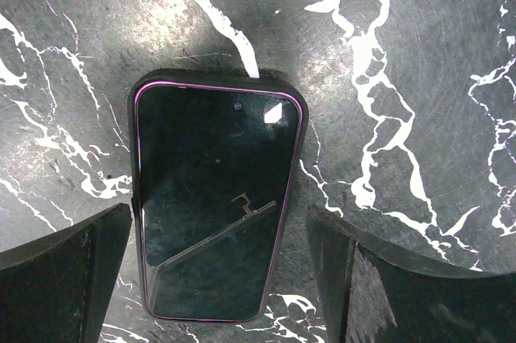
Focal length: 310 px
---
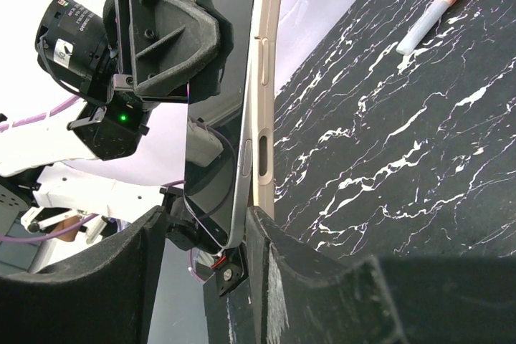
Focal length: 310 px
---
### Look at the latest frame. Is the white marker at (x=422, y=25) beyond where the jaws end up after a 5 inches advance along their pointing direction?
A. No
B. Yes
B

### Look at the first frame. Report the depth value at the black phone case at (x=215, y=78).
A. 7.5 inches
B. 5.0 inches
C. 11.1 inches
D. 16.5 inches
B

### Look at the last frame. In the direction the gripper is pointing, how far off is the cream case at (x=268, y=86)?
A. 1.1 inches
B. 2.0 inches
A

